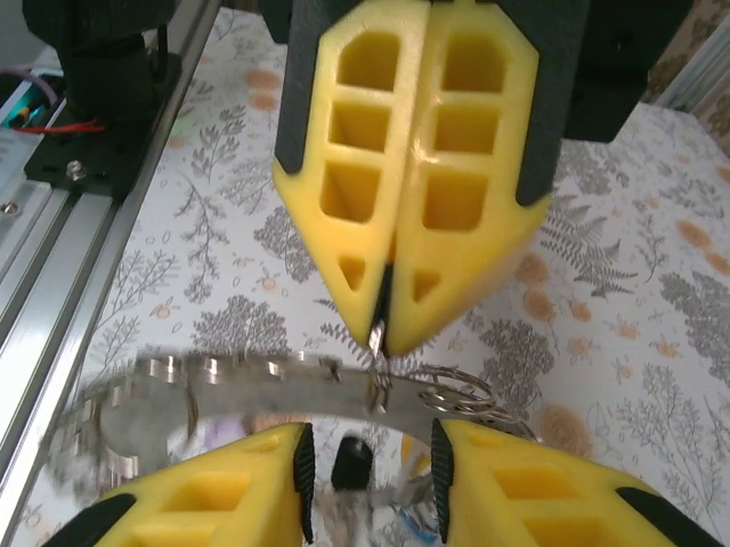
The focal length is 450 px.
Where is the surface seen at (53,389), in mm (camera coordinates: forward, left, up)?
(247, 177, -65)

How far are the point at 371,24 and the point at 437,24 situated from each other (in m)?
0.012

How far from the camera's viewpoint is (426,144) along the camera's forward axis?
0.255 feet

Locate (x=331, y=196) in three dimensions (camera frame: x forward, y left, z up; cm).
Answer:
(8.6, 0.7, 1.5)

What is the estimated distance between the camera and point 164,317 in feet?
0.940

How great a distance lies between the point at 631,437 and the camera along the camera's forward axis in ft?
1.029

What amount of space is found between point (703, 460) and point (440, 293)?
0.354 metres

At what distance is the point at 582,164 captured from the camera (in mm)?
517

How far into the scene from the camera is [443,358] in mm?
317

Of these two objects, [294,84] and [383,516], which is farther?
[383,516]

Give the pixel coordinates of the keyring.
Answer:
(228, 389)

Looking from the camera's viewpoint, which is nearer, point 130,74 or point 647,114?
point 130,74

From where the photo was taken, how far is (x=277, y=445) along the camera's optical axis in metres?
0.080

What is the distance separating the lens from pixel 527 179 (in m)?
0.074

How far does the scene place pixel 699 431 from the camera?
0.330 metres

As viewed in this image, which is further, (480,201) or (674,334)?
(674,334)

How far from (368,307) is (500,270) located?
1.01 inches

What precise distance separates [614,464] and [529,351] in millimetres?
91
